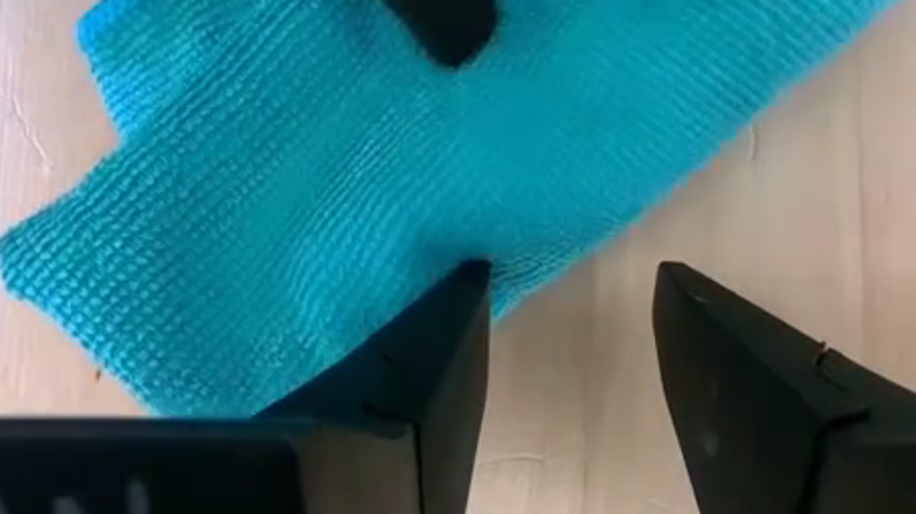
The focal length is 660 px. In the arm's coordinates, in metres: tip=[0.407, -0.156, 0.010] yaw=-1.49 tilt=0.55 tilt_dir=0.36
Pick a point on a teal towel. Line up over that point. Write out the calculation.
Teal towel: at (322, 168)
Going straight down, the gripper lands at: (581, 301)
Offset right in the image ≈ -0.046 m
Offset up in the image ≈ 0.024 m
Image right, in the arm's axes = (cos(yaw), sin(yaw)) = (cos(-1.49), sin(-1.49)) = (0.081, -0.997)
Image up, in the arm's axes = (-sin(yaw), cos(yaw)) = (0.997, 0.081)
Move = offset right × image right + offset up × image up = -0.046 × (0.081, -0.997) + 0.024 × (0.997, 0.081) = (0.020, 0.048) m
Goal = tip + move = (0.407, -0.156) + (0.020, 0.048) = (0.427, -0.108) m
Distance to move = √(0.020² + 0.048²) = 0.052 m
Lined up before the move (within 0.02 m)? 0.052 ≥ 0.02, so no
